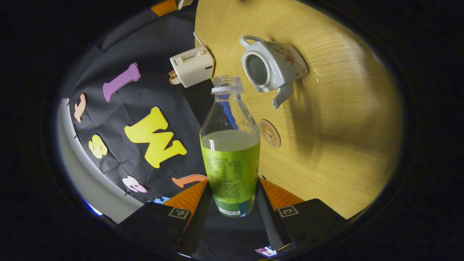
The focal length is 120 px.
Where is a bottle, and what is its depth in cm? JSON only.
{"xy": [229, 132], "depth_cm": 9.0}
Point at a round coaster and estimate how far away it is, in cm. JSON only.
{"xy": [269, 132], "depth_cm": 32.1}
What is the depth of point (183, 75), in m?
0.332
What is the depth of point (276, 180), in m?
0.481
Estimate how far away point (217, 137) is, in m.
0.090
